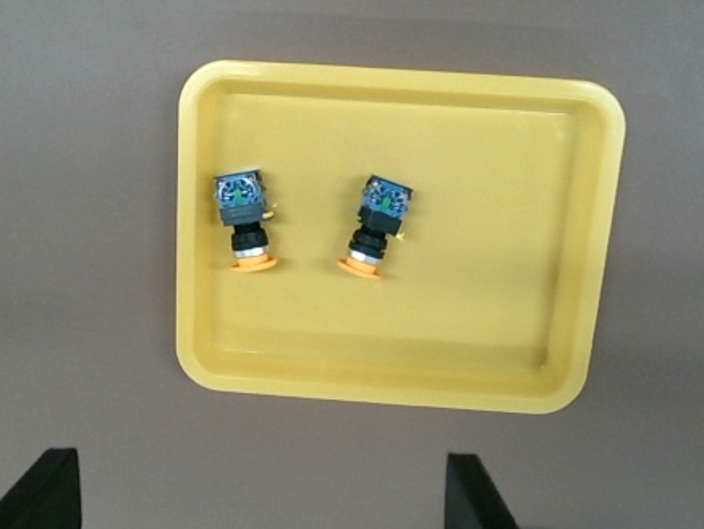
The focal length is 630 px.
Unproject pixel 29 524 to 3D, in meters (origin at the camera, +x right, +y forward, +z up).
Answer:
(-0.063, 0.120, -0.051)

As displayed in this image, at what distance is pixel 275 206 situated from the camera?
0.511 meters

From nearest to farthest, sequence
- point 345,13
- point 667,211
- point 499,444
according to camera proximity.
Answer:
point 345,13
point 667,211
point 499,444

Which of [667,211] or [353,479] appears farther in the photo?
[353,479]

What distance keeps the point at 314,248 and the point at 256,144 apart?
0.097 m

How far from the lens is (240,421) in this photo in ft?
1.825

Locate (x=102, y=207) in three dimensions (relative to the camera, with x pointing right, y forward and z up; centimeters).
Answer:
(-20.9, 50.9, 4.7)

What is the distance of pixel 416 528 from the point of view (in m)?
0.581

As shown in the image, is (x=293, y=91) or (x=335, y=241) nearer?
(x=293, y=91)

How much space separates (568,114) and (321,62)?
0.643ft

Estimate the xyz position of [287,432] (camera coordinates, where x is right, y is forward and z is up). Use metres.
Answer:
(-0.058, 0.559, -0.149)

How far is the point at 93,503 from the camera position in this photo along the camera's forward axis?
577mm

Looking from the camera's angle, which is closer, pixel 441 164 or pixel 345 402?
pixel 441 164

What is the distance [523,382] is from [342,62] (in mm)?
302

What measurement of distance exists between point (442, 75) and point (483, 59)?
0.140 feet

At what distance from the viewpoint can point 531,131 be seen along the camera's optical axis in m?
0.498

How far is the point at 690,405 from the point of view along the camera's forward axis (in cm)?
55.3

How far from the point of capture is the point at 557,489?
0.572 meters

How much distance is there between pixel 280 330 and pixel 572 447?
10.76 inches

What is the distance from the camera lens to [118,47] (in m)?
0.478

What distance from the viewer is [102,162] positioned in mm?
500

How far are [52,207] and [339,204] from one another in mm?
241

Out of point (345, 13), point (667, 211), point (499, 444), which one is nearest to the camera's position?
point (345, 13)
